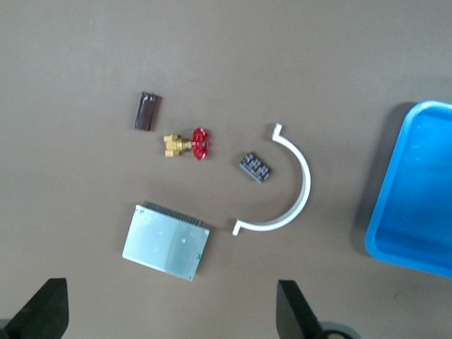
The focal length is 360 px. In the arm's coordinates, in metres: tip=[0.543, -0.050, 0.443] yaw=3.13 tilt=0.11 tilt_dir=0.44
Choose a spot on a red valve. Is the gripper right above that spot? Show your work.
Red valve: pixel (201, 140)
Spot straight below the gripper: (215, 165)
Error right in the picture ≈ -0.021 m
Error up in the picture ≈ 0.045 m
Picture right, in the arm's axes = (cos(yaw), sin(yaw)) = (cos(3.13), sin(3.13)) = (-1.000, 0.012)
Picture up, in the arm's axes = (-sin(yaw), cos(yaw)) = (-0.012, -1.000)
Move = error right × picture right + error up × picture up = -0.021 × (-1.000, 0.012) + 0.045 × (-0.012, -1.000) = (0.020, -0.045) m
Target = tip + move = (0.543, -0.050) + (0.020, -0.045) = (0.563, -0.095) m
Length of the move = √(0.020² + (-0.045)²) = 0.049 m
Lined up (within 0.02 m)? 0.049 ≥ 0.02, so no
